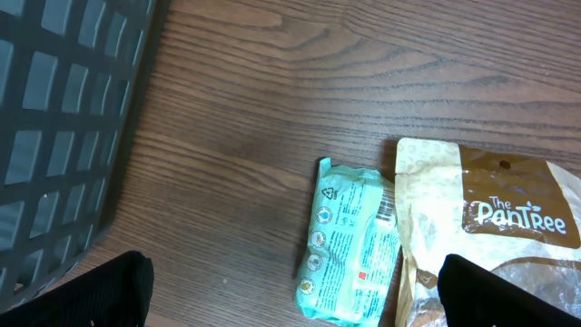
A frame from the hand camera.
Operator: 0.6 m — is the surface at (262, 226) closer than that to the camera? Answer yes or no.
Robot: Yes
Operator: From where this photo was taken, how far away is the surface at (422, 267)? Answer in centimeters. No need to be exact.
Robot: Approximately 22 cm
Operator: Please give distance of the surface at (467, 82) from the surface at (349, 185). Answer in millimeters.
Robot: Approximately 128 mm
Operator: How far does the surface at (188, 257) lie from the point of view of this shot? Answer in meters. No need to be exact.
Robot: Approximately 0.26 m
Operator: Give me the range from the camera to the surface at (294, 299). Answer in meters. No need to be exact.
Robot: Approximately 0.26 m
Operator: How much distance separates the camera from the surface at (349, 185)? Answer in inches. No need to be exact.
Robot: Approximately 9 in
